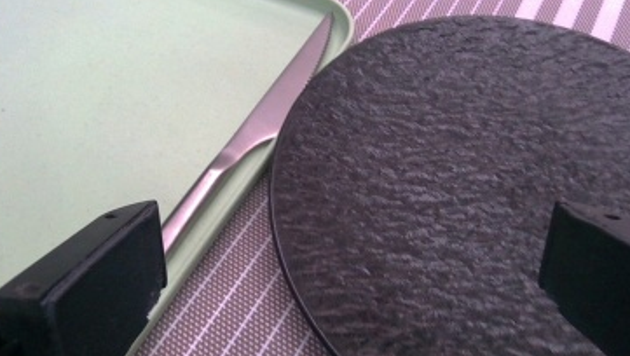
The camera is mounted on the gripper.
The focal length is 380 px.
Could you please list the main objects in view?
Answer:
Knife, pale green tray, dark round plate
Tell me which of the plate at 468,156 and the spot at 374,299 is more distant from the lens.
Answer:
plate at 468,156
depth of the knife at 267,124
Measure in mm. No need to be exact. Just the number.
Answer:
203
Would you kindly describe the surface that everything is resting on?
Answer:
A purplish woven surface with pale stripes
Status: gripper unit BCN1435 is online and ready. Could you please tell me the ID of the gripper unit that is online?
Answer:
BCN1435
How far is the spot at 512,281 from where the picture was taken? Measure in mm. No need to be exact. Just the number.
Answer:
151
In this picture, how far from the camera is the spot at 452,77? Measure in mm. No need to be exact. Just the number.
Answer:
201
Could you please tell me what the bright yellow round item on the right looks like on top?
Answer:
It's black, not yellow, with a rough texture
